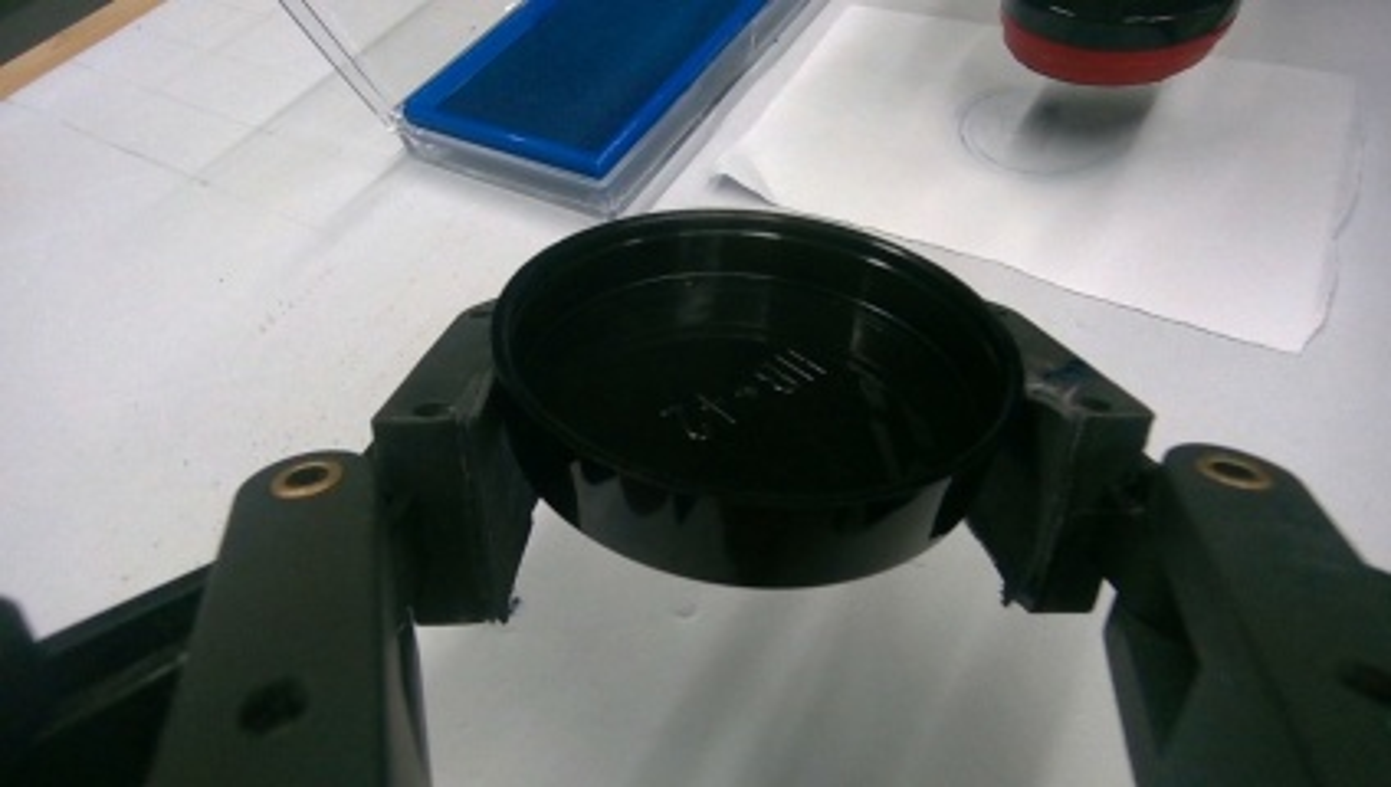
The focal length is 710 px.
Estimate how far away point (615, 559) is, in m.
0.146
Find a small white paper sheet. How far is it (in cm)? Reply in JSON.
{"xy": [1153, 181], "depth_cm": 18.3}
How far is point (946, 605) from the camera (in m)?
0.131
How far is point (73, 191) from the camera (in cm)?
25.9
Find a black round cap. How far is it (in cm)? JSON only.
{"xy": [746, 395], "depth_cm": 10.0}
